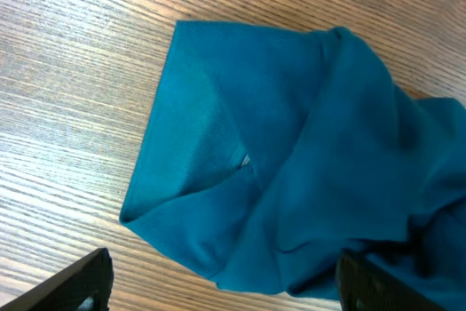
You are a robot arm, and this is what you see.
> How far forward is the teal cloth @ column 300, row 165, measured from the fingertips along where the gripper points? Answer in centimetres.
10.1 centimetres
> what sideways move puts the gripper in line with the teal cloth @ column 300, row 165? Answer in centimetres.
right 5.0 centimetres
